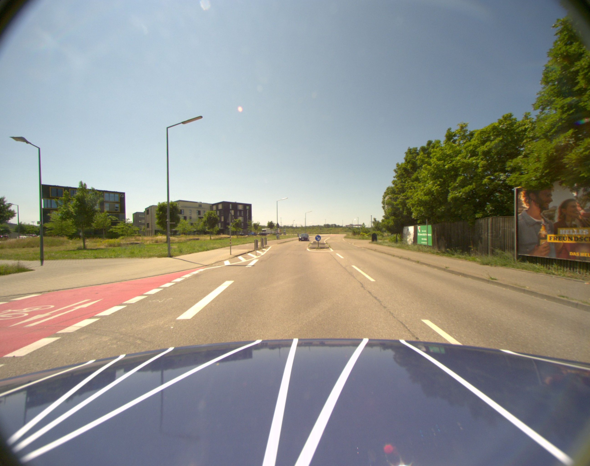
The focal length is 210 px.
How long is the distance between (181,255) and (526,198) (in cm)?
1816

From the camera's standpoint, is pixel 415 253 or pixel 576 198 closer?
pixel 576 198

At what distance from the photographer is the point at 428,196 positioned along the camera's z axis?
1248 cm

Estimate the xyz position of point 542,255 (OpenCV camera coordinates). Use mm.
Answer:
(8616, 692, 7244)

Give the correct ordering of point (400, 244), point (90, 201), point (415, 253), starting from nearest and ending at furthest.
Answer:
1. point (415, 253)
2. point (400, 244)
3. point (90, 201)

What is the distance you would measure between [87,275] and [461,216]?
61.6ft

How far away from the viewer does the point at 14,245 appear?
76.8 ft

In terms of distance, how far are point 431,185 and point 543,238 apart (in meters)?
6.73

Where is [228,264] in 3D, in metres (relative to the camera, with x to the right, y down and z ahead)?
(-3.72, 1.60, 11.41)

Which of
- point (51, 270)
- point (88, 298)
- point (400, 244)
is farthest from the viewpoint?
point (400, 244)

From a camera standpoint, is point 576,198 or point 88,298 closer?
point 88,298

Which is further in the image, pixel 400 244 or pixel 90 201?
pixel 90 201

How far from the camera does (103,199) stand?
77.5ft

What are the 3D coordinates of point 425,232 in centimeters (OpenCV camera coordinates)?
(990, -24, 1581)

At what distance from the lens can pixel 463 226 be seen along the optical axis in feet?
37.2

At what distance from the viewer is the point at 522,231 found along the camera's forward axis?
7.84 metres

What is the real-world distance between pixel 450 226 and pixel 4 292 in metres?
19.5

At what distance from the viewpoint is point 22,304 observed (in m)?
5.64

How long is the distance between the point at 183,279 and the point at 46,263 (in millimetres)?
11774

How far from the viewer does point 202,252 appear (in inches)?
661

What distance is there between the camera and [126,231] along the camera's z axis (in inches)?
2204

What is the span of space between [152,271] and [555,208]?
15554 mm

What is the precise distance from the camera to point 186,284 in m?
7.05
